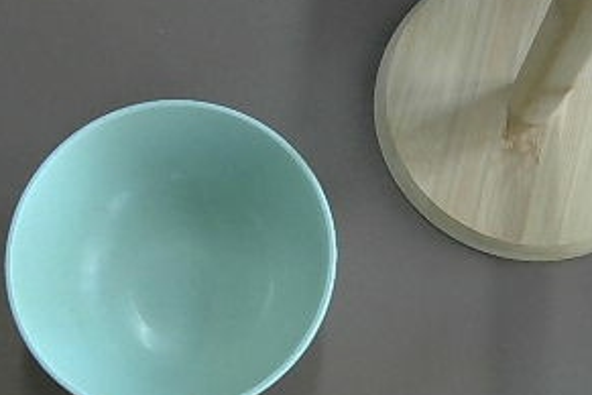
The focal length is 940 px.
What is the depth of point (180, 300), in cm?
42.5
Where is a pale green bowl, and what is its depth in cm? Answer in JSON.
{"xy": [169, 251], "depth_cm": 42.8}
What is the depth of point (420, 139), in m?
0.441
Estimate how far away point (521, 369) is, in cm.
42.9
